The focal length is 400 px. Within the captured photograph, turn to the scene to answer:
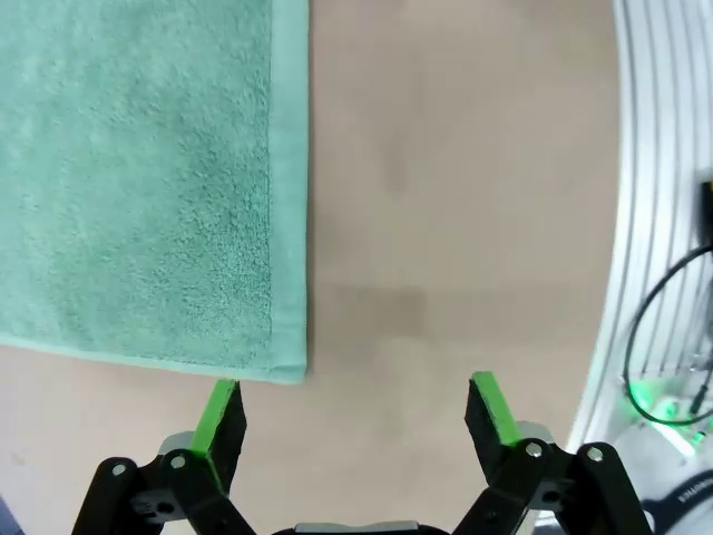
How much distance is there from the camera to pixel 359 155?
0.19 metres

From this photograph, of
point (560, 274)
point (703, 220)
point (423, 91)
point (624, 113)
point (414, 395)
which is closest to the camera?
point (423, 91)

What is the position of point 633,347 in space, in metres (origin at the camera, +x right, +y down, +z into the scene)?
(0.295, 0.077, 0.353)

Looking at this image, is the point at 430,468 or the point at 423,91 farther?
the point at 430,468

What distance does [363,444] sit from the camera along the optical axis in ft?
0.77

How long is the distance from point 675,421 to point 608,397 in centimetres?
9.5

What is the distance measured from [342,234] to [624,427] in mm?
412

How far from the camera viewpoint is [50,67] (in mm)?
179

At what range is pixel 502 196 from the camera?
192 millimetres

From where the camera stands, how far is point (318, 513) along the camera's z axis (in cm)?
25.7

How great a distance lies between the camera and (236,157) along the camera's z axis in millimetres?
192

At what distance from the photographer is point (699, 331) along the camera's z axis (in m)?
0.35

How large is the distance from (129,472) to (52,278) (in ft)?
0.66

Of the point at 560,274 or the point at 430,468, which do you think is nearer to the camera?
the point at 560,274

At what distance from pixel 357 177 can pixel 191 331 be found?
0.419 feet

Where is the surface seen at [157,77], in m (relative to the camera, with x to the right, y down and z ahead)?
(-0.106, -0.106, 0.182)

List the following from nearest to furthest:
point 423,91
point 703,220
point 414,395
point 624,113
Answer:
point 423,91
point 414,395
point 624,113
point 703,220

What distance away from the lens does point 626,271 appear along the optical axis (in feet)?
1.09

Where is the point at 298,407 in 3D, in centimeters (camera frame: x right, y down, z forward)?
(-3.4, 7.9, 23.1)

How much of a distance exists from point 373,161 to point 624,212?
27.5 centimetres

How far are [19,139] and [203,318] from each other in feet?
0.60

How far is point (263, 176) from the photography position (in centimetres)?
19.4

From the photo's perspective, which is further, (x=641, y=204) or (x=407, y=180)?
(x=641, y=204)
